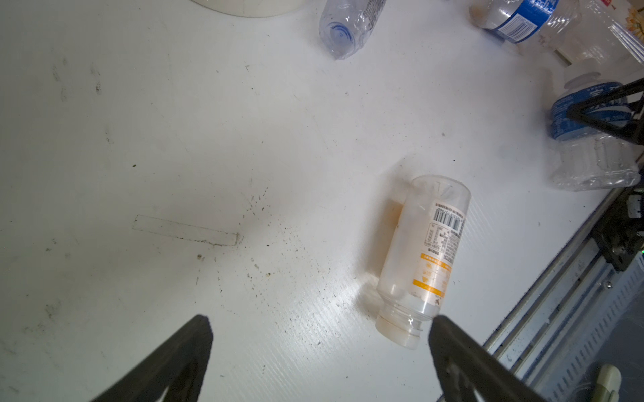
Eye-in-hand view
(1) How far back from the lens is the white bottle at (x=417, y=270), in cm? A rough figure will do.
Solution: Around 19 centimetres.
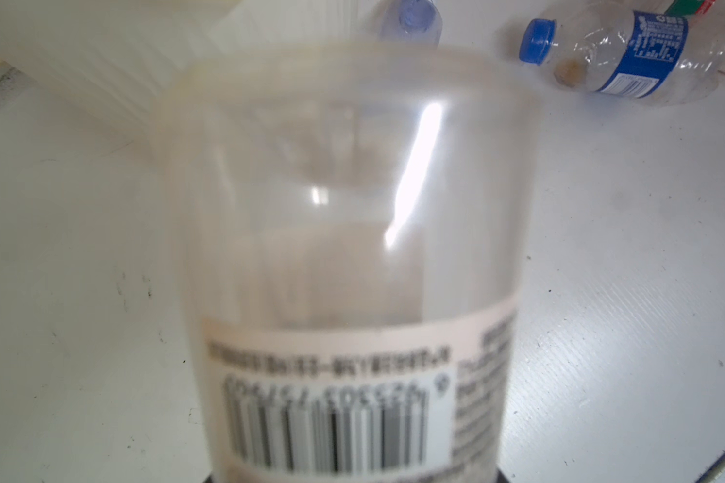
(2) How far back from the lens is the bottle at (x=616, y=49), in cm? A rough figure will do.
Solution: Around 26 centimetres.
